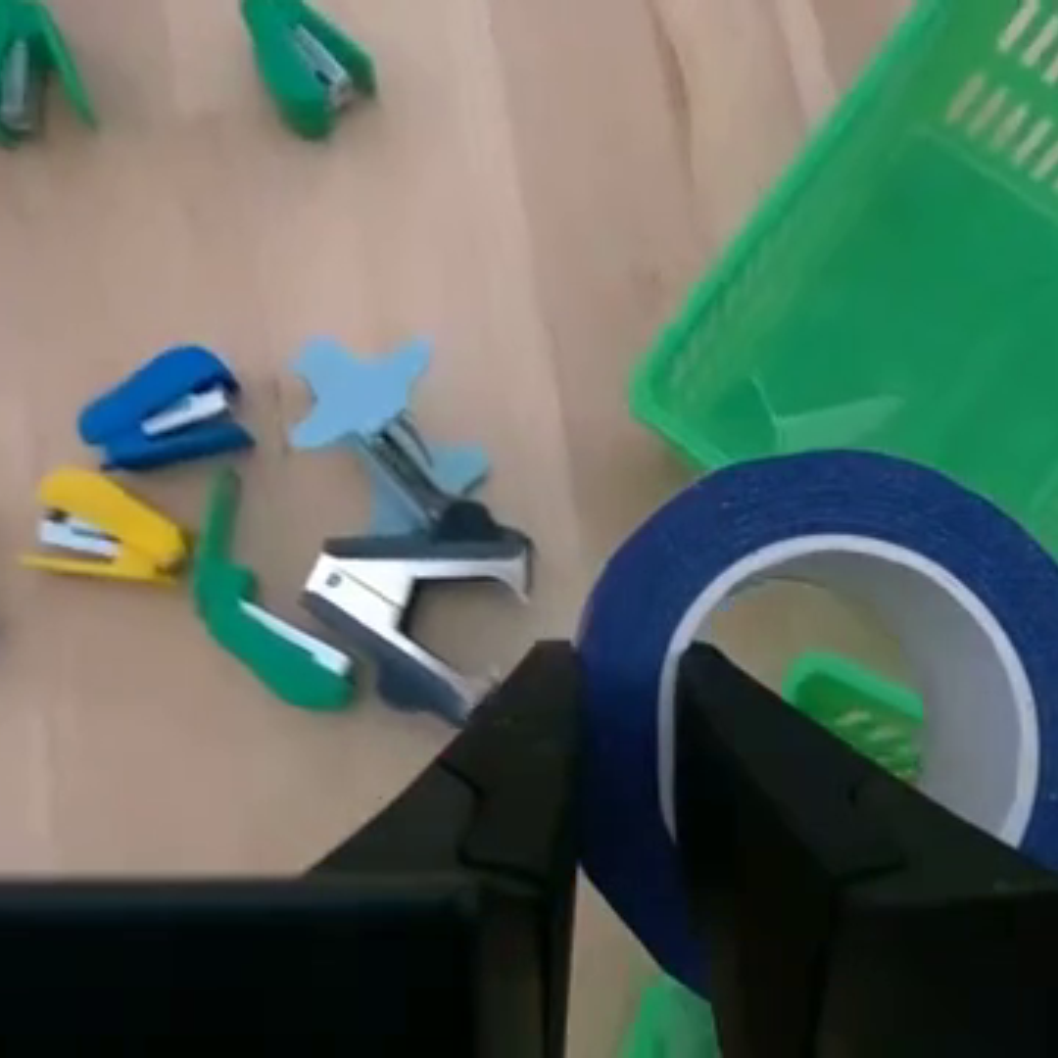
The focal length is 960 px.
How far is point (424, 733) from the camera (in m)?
0.237
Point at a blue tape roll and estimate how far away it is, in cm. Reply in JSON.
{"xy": [856, 524], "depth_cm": 11.3}
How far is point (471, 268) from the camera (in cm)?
26.1
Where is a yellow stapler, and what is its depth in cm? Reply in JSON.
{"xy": [113, 539], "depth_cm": 23.0}
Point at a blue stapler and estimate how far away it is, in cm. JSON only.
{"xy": [157, 424], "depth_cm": 23.8}
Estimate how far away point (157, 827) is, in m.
0.232
